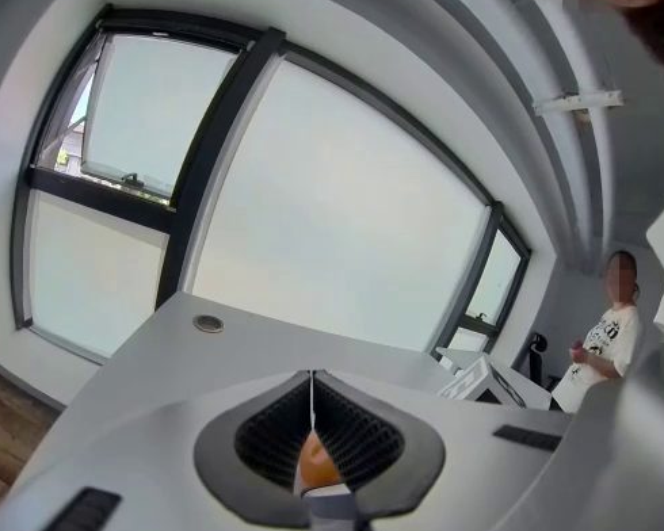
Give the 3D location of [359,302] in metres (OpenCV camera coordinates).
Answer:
(0.147, 0.195, 1.059)

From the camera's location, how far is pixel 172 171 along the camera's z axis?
67.1cm

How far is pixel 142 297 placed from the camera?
0.652 meters

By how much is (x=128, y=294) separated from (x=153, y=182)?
1.648ft

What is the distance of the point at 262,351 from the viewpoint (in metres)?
0.367

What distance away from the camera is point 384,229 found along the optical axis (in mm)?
1012

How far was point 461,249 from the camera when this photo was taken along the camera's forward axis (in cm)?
127.9

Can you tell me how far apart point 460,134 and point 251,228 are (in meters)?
1.096

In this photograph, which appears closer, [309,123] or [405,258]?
[309,123]

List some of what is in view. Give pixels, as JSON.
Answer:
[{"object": "food", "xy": [315, 462]}, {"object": "large windows", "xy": [325, 209]}, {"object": "person", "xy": [605, 335]}]

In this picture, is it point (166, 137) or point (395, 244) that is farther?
point (395, 244)

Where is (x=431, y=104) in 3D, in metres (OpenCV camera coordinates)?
(0.460, -0.719, 0.747)

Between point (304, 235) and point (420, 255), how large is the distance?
69.2cm

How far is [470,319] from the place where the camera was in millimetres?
1438

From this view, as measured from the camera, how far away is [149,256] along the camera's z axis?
24.97 inches

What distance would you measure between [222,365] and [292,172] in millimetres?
748

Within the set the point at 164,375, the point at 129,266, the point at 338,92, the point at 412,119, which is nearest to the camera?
the point at 164,375

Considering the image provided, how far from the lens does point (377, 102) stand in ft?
2.663
